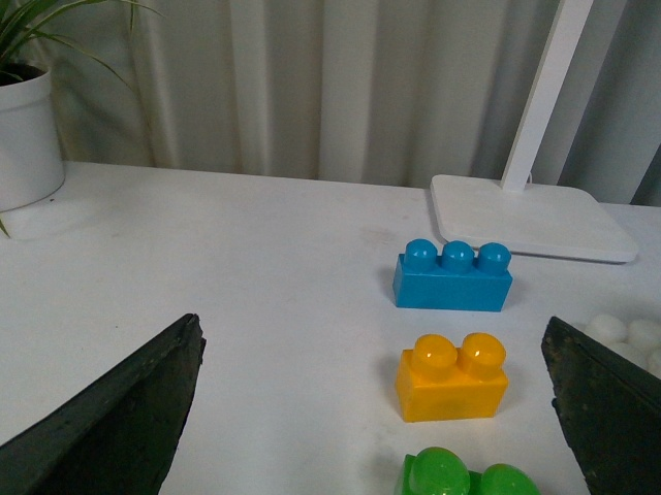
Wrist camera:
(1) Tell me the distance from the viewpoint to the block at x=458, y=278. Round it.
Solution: Approximately 35 cm.
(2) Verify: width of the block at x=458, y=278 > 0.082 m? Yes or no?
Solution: No.
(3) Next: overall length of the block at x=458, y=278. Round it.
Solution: It measures roughly 10 cm.
